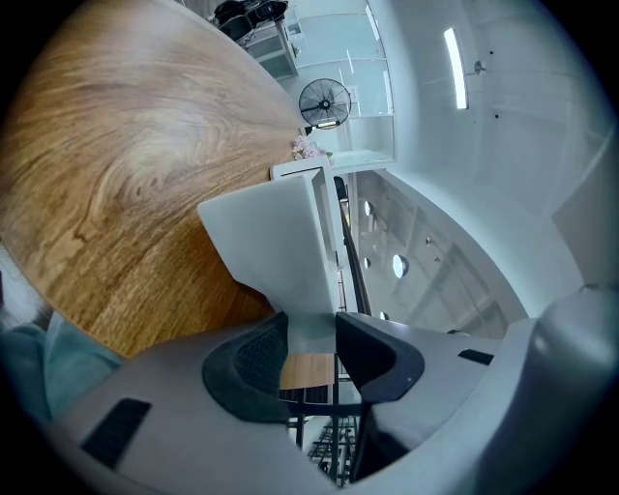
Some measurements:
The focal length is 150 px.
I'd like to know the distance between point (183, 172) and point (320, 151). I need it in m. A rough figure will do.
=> 0.41 meters
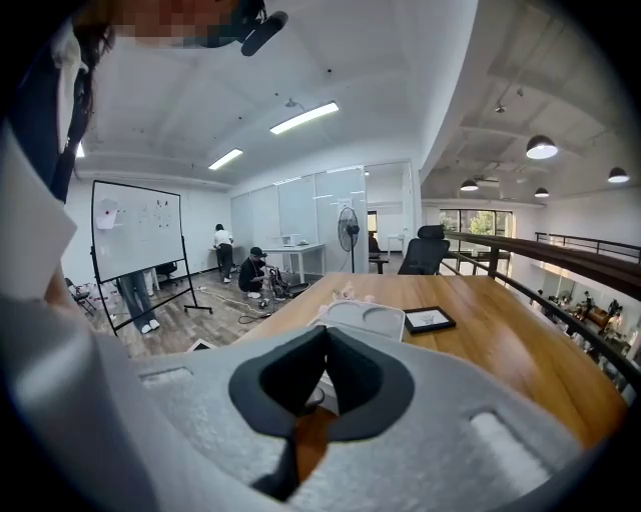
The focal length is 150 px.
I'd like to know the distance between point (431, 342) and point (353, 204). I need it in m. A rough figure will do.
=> 2.78 meters
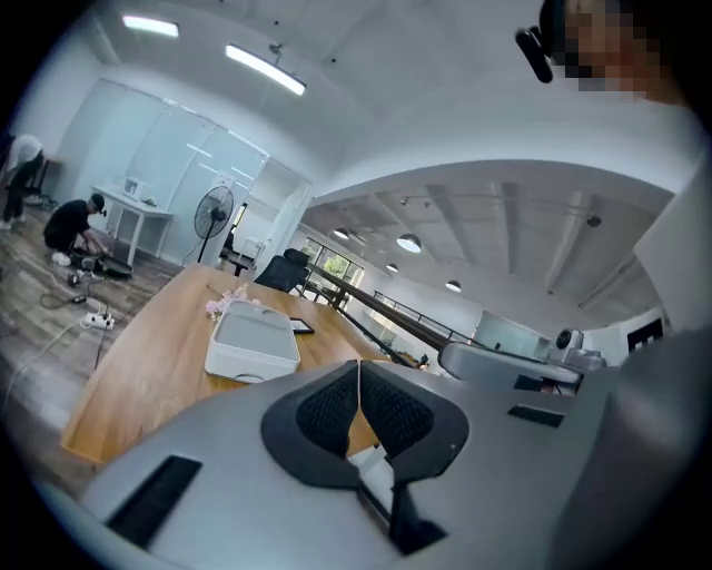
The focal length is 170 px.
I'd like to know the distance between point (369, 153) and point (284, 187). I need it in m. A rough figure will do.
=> 2.27 meters
